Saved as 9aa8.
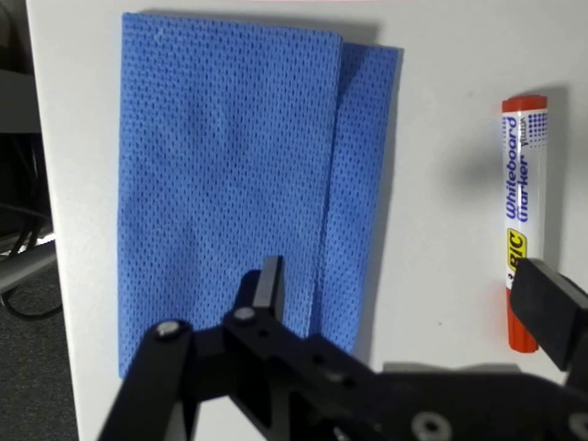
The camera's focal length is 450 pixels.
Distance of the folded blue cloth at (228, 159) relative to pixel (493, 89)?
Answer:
Best guess: 14.0 cm.
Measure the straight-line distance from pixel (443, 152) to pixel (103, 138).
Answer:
Approximately 17.9 cm.
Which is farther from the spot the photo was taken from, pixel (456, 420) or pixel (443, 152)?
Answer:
Pixel (443, 152) is further away.
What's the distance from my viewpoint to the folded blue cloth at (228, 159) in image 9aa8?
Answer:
Around 23.3 cm.
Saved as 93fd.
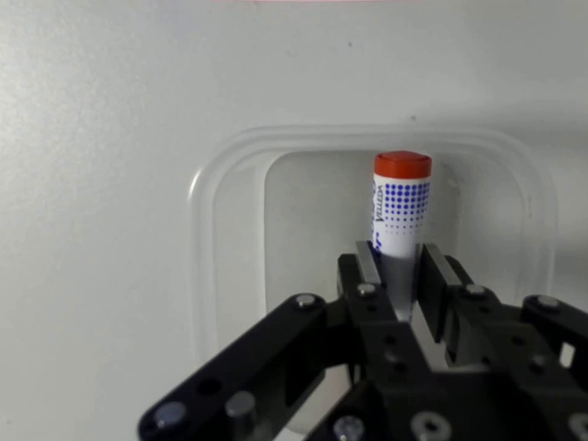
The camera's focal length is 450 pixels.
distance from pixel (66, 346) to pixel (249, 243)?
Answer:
They're about 10.8 cm apart.
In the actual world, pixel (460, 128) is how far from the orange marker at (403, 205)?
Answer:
5.2 cm
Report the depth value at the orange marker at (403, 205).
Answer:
Somewhere near 15.2 cm.
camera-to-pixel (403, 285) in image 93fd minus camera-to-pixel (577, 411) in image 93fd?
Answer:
It's 9.1 cm farther away.
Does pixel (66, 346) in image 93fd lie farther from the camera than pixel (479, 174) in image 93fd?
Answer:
Yes
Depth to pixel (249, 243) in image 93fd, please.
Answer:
Depth: 20.2 cm.
